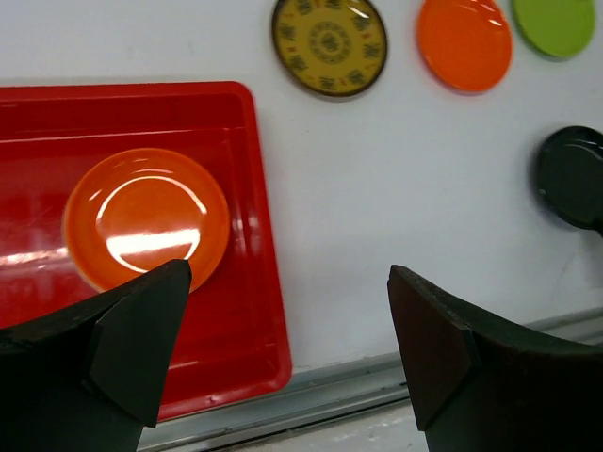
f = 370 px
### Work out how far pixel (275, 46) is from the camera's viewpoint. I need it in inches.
About 16.7 inches

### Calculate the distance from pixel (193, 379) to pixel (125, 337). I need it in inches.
About 11.5 inches

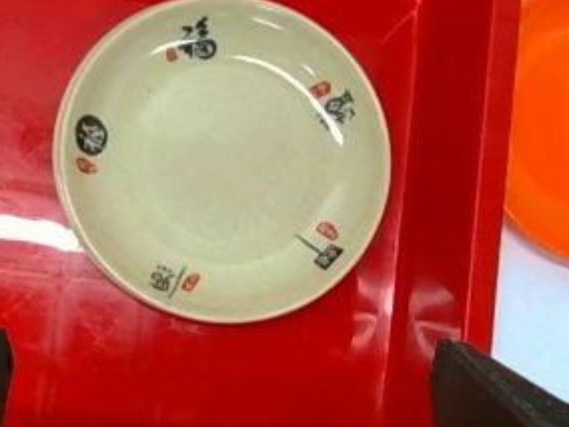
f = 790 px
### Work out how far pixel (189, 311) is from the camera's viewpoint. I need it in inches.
About 13.6 inches

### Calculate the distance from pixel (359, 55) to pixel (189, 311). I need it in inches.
About 6.1 inches

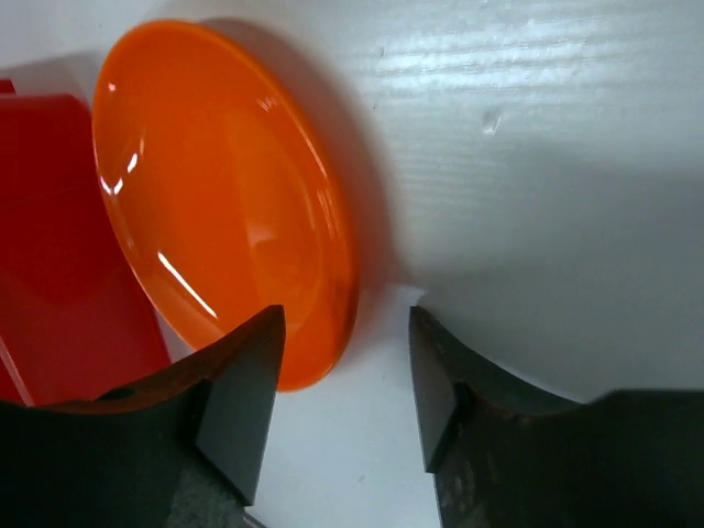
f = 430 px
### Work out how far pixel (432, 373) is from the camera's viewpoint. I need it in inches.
About 3.8 inches

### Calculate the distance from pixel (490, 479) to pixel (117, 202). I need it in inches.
About 8.3 inches

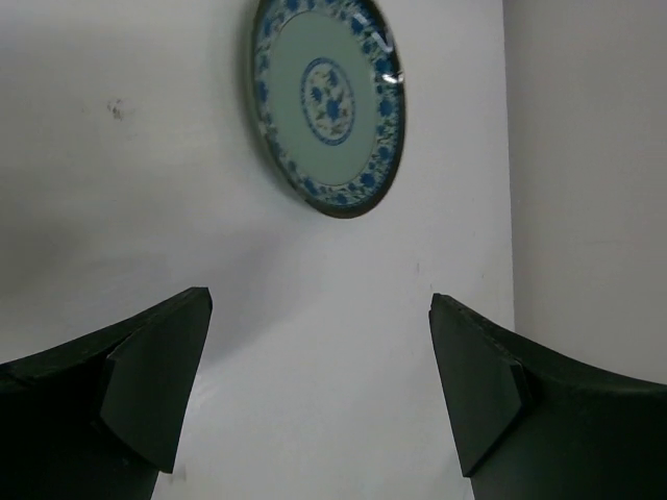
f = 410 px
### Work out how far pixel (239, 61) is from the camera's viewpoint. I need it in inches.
About 8.2 inches

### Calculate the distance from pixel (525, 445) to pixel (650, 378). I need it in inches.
About 27.0 inches

